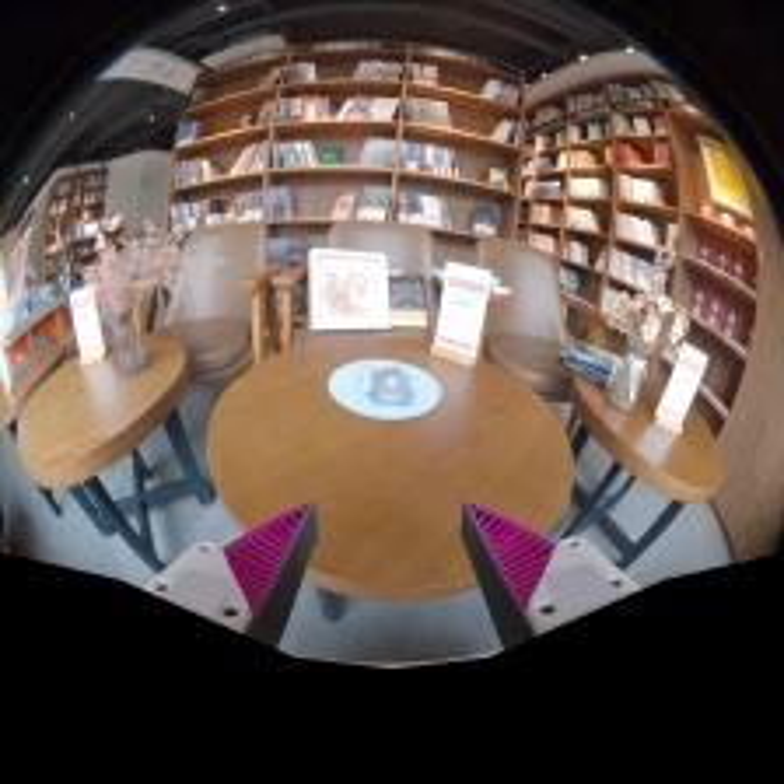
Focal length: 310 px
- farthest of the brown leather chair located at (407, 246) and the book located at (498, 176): the book
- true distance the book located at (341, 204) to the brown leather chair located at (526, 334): 1560 millimetres
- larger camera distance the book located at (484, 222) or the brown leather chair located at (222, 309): the book
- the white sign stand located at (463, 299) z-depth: 621 millimetres
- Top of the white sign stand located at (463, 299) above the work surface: 193 millimetres
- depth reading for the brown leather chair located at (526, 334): 1264 millimetres
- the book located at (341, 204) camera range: 1869 millimetres
